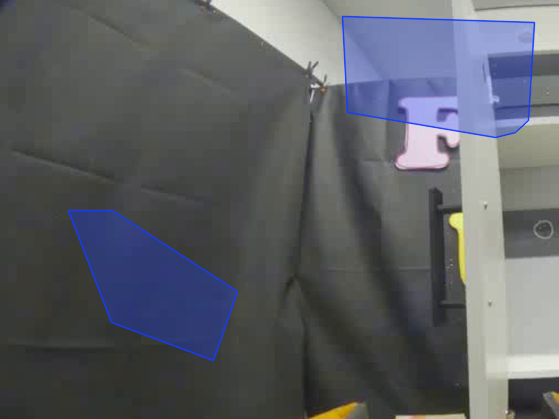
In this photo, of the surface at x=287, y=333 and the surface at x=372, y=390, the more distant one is the surface at x=287, y=333.
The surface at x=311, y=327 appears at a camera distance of 57.8 cm.
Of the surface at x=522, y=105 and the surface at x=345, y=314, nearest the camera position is the surface at x=522, y=105.
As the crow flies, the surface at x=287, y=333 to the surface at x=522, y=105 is 55.5 cm.
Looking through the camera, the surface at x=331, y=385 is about 54.2 cm away.
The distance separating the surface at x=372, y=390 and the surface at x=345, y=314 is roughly 15.4 cm.
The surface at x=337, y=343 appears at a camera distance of 54.6 cm.
